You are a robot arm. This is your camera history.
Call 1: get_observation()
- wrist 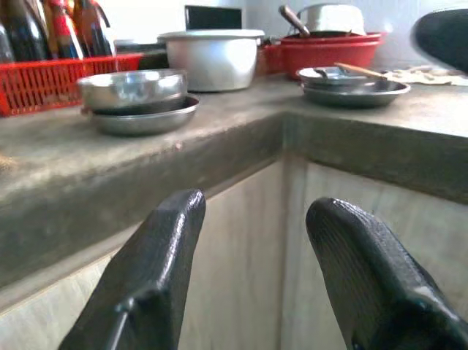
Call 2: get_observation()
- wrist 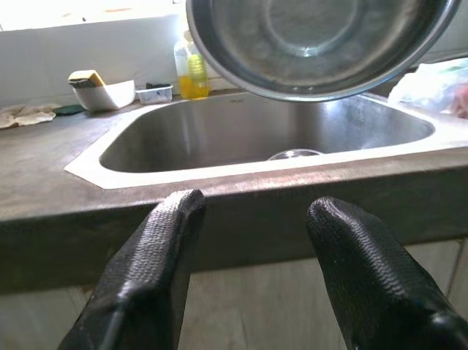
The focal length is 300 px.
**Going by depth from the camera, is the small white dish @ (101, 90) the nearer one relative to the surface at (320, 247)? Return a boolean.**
false

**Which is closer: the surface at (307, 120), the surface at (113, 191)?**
That's the surface at (113, 191).

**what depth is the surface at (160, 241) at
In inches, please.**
Somewhere near 2.6 inches.

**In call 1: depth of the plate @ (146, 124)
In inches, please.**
Maybe 14.8 inches.

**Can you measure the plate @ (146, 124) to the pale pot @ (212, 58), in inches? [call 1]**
~12.2 inches

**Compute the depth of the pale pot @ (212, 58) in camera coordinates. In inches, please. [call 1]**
Looks like 24.5 inches.

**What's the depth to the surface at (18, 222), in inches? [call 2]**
It's 9.5 inches away.

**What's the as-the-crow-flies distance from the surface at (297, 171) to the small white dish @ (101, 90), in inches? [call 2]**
About 20.9 inches apart.

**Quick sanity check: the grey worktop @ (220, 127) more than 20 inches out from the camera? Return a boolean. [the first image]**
false

